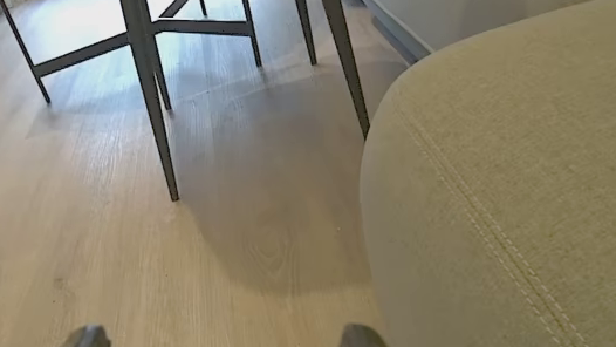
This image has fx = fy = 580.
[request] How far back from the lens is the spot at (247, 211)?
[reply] About 39.4 in.
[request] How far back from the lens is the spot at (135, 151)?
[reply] About 51.9 in.
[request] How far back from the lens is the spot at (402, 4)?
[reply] About 51.0 in.
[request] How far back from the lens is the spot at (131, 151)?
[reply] About 52.2 in.
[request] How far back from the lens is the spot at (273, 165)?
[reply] About 44.1 in.
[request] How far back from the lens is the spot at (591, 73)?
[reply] About 16.0 in.
